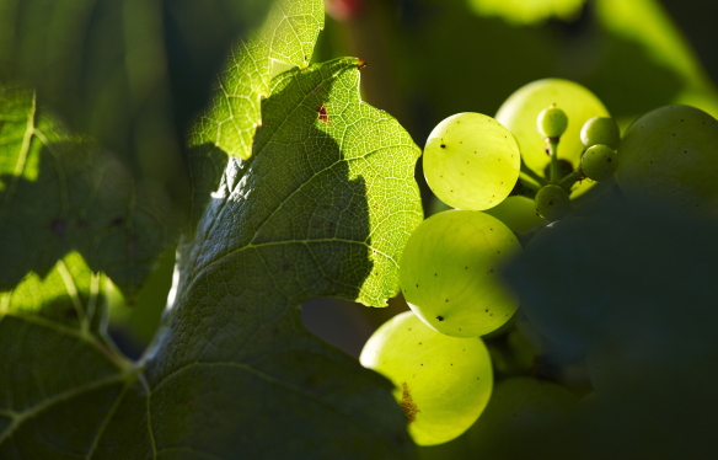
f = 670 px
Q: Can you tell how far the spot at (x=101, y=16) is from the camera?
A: about 9.1 centimeters
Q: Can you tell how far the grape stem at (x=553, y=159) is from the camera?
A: about 7.8 centimeters
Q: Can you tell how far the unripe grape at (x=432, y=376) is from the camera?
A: about 7.3 centimeters
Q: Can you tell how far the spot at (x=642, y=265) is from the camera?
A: about 4.8 centimeters
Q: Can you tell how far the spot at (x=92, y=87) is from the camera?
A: about 9.0 centimeters
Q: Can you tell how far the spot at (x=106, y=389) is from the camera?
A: about 8.3 centimeters
